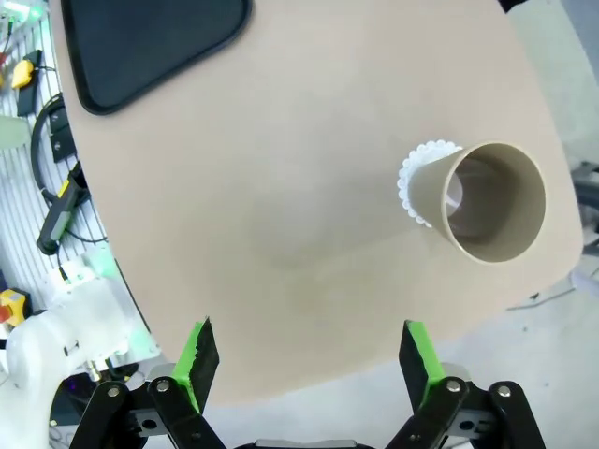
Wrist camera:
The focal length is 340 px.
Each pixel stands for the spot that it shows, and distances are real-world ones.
the spot at pixel (196, 390) / the spot at pixel (502, 222) distance	0.263 metres
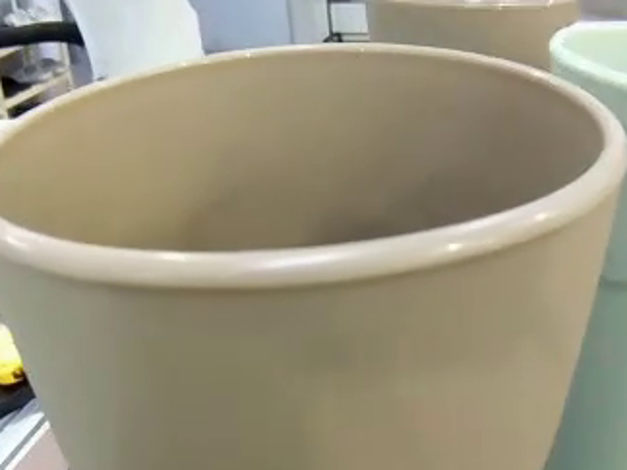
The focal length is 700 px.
the spot at pixel (182, 192) / the spot at pixel (223, 465) distance	0.065 metres
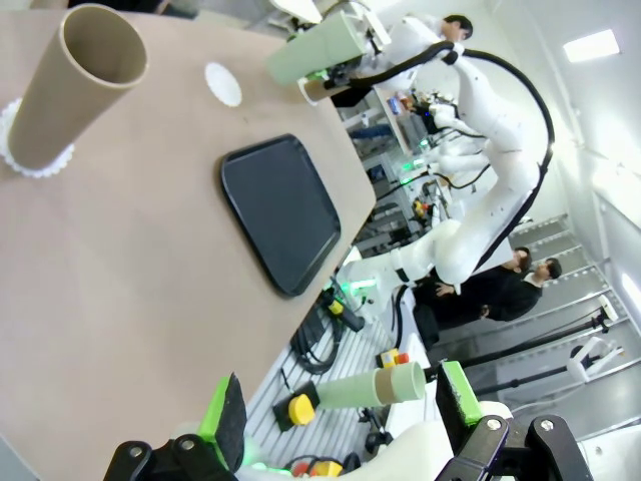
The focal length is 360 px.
the spot at pixel (571, 69) / the spot at pixel (522, 155) distance	3.828 metres
